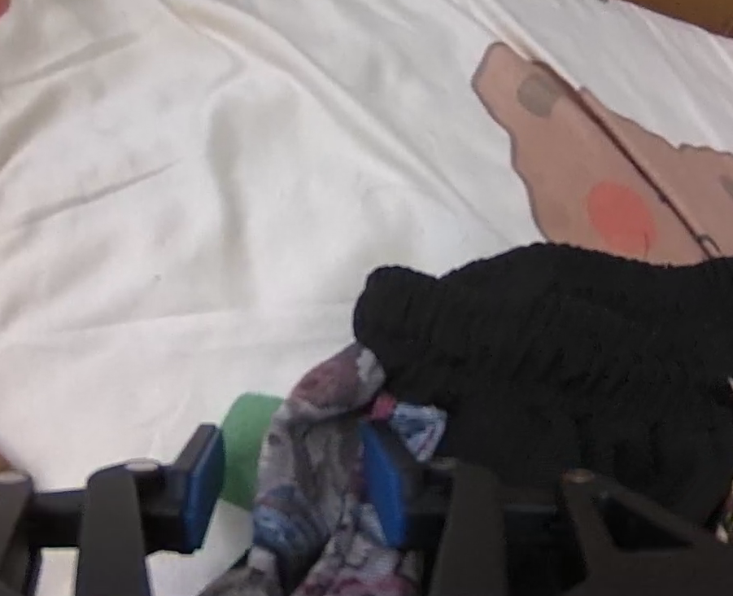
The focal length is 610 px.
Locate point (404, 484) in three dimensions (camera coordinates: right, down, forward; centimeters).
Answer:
(0.7, 3.3, 10.5)

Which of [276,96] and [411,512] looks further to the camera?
[276,96]

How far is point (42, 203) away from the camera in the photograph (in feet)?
0.610

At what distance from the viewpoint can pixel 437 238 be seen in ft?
0.705

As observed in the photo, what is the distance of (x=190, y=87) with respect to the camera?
224 millimetres

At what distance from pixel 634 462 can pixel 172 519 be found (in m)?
0.147

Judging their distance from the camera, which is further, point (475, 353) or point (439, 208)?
point (439, 208)

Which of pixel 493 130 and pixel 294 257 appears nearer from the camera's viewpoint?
pixel 294 257

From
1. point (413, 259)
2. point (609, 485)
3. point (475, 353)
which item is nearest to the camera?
point (609, 485)

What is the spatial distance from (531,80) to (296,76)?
122mm

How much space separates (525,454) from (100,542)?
12.8 cm

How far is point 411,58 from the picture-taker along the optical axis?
268 millimetres

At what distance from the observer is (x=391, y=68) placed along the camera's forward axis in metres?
0.260

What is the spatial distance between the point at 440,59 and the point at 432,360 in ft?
0.554

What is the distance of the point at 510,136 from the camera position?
10.09 inches

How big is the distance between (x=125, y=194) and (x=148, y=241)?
2.2cm

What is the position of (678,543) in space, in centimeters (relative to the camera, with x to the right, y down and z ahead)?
(4.7, 3.6, 7.5)

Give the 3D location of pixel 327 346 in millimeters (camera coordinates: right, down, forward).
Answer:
(-12, 15, 186)

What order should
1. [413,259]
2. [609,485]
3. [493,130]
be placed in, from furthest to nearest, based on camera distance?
[493,130] > [413,259] > [609,485]

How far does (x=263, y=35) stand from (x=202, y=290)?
0.128m

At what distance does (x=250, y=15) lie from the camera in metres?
0.250

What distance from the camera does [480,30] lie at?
0.292 meters

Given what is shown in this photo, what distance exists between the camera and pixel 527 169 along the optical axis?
0.248 metres
